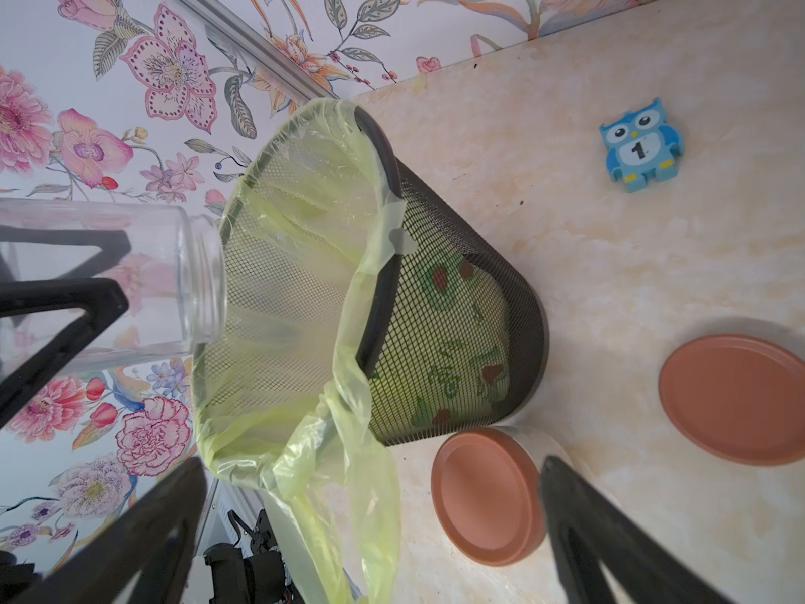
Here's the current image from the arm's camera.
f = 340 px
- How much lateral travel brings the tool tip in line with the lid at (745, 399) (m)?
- 0.253 meters right
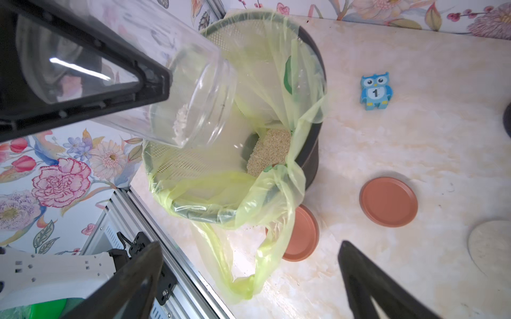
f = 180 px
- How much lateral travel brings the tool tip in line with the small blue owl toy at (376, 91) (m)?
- 0.257 meters right
